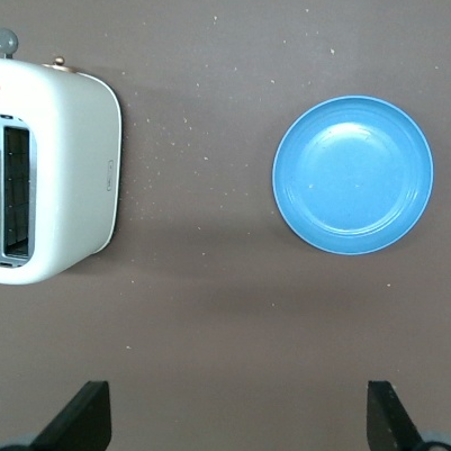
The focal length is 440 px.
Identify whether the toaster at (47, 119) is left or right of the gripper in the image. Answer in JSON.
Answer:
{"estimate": "left"}
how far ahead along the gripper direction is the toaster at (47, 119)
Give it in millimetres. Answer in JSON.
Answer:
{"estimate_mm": 255}
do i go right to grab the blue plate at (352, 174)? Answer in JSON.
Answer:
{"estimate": true}
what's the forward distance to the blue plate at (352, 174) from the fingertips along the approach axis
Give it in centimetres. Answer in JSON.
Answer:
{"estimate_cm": 40.3}
